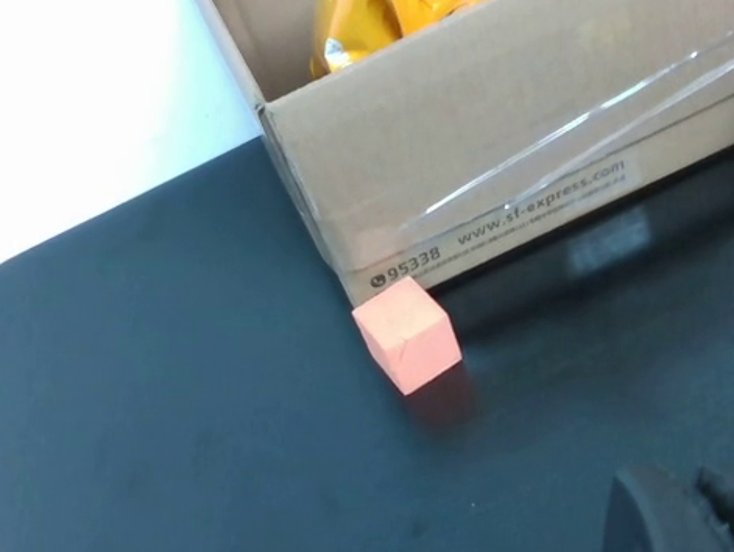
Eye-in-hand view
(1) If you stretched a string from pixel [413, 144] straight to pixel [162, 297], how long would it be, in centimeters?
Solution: About 22.2 centimeters
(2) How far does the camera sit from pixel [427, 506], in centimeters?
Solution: About 43.1 centimeters
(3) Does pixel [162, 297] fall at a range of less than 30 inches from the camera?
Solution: Yep
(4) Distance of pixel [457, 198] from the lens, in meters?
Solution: About 0.473 meters
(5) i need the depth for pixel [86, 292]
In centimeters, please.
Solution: About 61.4 centimeters
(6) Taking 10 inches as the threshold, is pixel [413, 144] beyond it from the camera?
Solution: Yep
